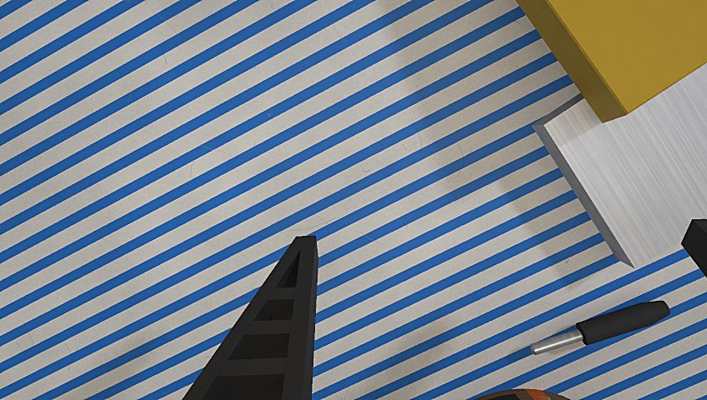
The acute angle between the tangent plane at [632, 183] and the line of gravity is 90°.
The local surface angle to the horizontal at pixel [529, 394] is 84°.
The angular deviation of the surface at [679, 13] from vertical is 82°.
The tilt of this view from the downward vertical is 9°.
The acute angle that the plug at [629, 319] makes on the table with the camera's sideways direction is 20°.
